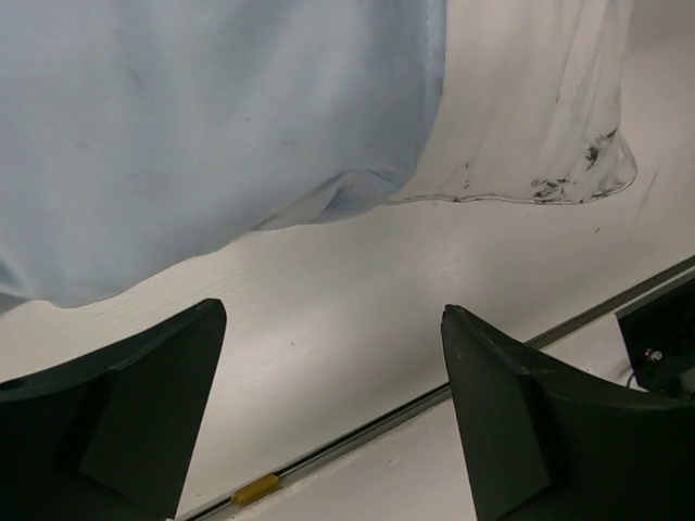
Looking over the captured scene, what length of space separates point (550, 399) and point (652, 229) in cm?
35.7

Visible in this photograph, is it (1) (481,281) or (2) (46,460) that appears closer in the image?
(2) (46,460)

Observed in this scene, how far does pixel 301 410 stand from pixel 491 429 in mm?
243

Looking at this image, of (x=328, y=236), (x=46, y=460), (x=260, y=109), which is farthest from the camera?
(x=328, y=236)

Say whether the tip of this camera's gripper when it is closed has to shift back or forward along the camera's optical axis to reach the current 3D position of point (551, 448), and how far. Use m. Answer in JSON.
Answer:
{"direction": "back", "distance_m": 0.079}

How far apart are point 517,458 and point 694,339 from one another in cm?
38.1

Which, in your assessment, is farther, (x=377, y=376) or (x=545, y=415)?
(x=377, y=376)

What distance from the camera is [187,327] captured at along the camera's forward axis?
0.384 feet

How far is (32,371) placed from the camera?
28.4 cm

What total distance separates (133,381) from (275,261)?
214 mm

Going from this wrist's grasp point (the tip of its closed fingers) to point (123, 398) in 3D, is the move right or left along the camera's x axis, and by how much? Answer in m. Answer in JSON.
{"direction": "left", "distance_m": 0.039}

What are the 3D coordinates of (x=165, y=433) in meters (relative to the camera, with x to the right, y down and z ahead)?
(-0.045, 0.042, 0.104)

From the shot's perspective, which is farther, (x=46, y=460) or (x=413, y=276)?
(x=413, y=276)

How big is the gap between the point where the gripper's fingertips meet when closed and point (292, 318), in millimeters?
165

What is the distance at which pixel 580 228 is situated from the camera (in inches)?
13.31

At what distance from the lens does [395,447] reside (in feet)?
1.106

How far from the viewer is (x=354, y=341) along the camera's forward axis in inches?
12.60

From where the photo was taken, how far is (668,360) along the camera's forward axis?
0.360 metres

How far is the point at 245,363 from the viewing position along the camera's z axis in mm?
308

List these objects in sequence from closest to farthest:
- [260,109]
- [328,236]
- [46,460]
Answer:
[46,460]
[260,109]
[328,236]

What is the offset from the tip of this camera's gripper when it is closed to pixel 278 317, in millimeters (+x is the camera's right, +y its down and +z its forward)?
(-44, 21, 158)

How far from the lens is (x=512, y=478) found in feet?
0.284

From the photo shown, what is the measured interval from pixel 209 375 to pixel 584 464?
11.0 centimetres

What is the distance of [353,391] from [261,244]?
13.1cm

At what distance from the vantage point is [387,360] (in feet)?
1.072

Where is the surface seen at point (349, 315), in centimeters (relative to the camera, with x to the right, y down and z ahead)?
(0.1, 3.8, 31.6)

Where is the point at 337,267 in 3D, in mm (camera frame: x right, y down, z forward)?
(-7, 2, 309)
